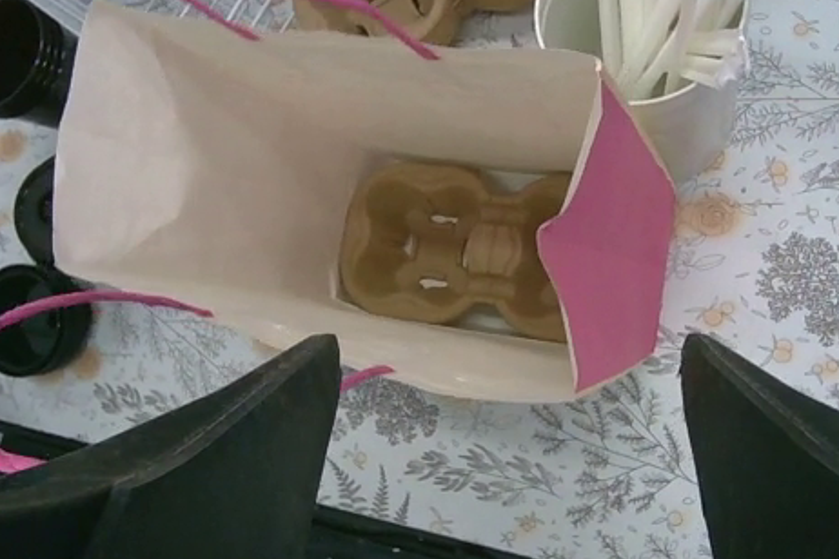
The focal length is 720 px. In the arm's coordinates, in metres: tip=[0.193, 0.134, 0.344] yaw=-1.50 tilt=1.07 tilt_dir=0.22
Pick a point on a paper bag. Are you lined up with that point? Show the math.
Paper bag: at (217, 151)
Where the gripper would land if lowered vertically: (647, 375)
Gap right in the picture ≈ -0.182 m
Gap up in the picture ≈ 0.103 m
Picture right, in the arm's axes = (cos(yaw), sin(yaw)) = (cos(-1.50), sin(-1.50)) = (0.071, -0.997)
Picture up, in the arm's axes = (-sin(yaw), cos(yaw)) = (0.997, 0.071)
Move = gap right × picture right + gap up × picture up = -0.182 × (0.071, -0.997) + 0.103 × (0.997, 0.071) = (0.090, 0.189) m
New position = tip + move = (0.193, 0.134) + (0.090, 0.189) = (0.283, 0.323) m
Distance to move = √(0.090² + 0.189²) = 0.209 m
Lined up (within 0.02 m)? 0.209 ≥ 0.02, so no
